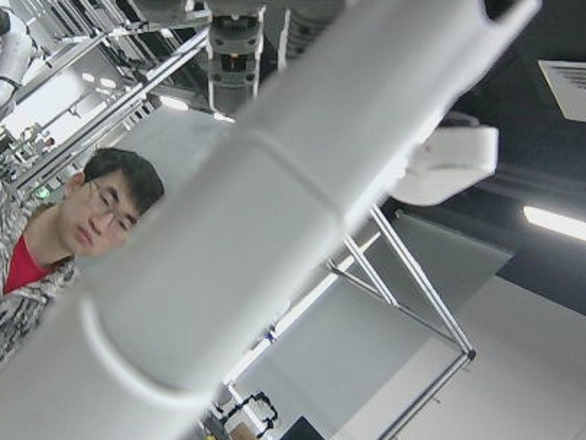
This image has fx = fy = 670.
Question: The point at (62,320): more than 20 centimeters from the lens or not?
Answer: No.

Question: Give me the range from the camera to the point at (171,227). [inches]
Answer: 2.9 inches.

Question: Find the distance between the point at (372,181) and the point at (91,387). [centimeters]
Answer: 3.9 centimeters.

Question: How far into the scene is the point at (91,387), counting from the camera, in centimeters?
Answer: 7.1 centimeters.

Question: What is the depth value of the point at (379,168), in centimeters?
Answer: 8.0 centimeters.

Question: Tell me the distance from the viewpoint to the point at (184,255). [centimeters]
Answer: 7.3 centimeters.

